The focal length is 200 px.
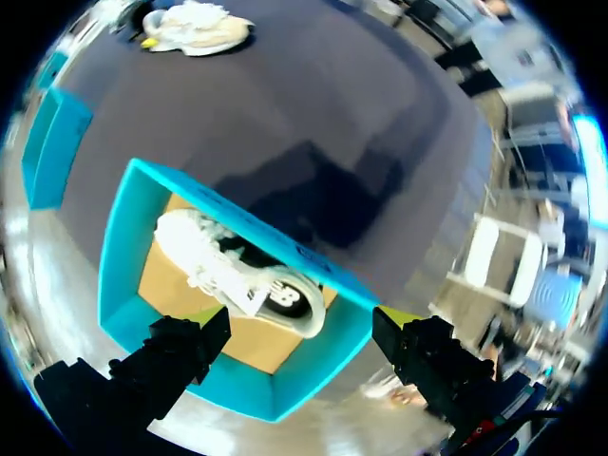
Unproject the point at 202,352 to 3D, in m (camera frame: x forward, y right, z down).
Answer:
(0.070, -0.045, 0.054)

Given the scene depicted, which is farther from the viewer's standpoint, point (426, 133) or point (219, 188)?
point (426, 133)

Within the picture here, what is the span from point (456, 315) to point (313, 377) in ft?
6.119

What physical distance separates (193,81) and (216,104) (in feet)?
0.303

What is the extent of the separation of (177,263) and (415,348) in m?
0.295

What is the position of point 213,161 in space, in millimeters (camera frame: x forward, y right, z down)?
(305, -153, -121)

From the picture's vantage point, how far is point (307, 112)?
0.312 m

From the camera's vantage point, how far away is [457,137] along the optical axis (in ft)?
1.173

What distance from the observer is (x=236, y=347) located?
1.149 feet

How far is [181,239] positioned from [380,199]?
337 millimetres

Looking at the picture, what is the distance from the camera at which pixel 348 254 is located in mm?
357

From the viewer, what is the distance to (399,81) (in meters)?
0.320

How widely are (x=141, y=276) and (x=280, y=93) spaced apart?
45.1 centimetres

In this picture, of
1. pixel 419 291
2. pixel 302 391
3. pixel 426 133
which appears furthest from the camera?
pixel 419 291

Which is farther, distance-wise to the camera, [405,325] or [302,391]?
[302,391]

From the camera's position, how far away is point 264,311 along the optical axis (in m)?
0.266

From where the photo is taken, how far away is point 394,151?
34.1 centimetres

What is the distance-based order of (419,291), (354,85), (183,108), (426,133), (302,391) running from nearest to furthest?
(302,391) < (183,108) < (354,85) < (426,133) < (419,291)

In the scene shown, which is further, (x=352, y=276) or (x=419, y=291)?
(x=419, y=291)

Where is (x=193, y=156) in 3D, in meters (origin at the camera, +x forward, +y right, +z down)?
(0.298, -0.192, -0.135)

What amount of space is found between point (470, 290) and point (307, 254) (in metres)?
1.929

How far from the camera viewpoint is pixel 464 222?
38.9cm

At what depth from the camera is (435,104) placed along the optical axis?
0.339m
